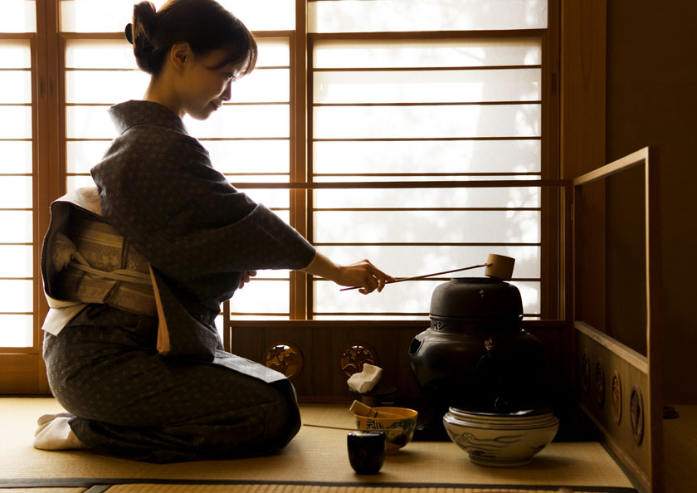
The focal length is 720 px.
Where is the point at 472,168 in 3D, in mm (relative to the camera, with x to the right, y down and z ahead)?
(555, -351, 3217)

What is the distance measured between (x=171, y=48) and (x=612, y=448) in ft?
6.08

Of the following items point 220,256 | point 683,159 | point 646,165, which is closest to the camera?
point 646,165

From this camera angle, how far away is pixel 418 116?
3.24m

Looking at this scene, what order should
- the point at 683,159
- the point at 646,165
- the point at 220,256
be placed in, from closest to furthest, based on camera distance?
1. the point at 646,165
2. the point at 220,256
3. the point at 683,159

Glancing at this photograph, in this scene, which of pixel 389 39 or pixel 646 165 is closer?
pixel 646 165

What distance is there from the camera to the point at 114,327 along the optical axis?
2.22 metres

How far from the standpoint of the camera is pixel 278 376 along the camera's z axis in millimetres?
2365

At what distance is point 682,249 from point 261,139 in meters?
1.89

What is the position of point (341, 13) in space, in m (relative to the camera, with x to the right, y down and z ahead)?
(-0.03, -1.06, 3.27)

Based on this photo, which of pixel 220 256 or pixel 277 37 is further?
pixel 277 37

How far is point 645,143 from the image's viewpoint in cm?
306

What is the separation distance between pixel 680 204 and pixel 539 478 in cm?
158

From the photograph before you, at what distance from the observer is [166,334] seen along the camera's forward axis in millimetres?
2141

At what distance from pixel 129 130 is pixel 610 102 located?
2.01 m

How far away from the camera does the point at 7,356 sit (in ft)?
11.1

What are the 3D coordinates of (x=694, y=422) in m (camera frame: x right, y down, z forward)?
(1.30, 0.66, 2.70)

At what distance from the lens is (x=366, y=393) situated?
2613mm

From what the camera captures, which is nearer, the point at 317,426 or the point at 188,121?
the point at 317,426

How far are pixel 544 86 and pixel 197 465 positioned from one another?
7.06 ft

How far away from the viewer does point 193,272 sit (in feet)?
7.09

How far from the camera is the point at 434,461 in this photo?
216 cm

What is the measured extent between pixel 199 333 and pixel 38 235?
1547 mm
